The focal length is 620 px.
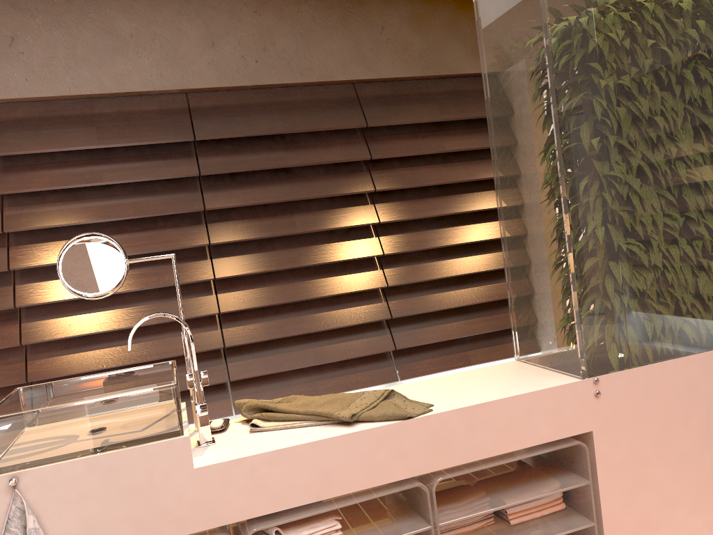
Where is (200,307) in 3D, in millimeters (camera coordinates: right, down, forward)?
(-846, 218, 3355)

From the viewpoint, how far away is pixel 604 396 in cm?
177

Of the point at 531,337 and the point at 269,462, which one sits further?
the point at 531,337

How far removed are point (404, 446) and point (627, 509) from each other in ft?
2.41

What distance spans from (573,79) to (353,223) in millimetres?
1983

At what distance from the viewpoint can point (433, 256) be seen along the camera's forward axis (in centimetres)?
381

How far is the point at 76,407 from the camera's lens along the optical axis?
4.48 feet

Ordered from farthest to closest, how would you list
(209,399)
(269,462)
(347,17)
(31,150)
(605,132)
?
(347,17) → (209,399) → (31,150) → (605,132) → (269,462)

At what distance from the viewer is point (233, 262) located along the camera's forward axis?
342 cm

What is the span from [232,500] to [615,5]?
1681 millimetres

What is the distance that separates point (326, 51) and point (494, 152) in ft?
6.26

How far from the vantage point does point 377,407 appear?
1.66 metres

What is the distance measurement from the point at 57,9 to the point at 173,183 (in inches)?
41.0

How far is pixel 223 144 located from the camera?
11.3 feet

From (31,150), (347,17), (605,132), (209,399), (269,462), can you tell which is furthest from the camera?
(347,17)

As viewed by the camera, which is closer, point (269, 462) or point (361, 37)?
point (269, 462)

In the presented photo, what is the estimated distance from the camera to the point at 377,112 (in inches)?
144

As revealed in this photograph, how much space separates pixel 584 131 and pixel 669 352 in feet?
2.31

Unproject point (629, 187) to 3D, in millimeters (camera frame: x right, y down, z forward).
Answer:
(787, -230, 1778)

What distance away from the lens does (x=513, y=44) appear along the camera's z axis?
1.83 metres

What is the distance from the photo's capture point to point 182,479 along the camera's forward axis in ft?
4.69

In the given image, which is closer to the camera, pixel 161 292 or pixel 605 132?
pixel 605 132

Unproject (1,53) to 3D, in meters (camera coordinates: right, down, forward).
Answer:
(-1.79, -1.08, 3.11)
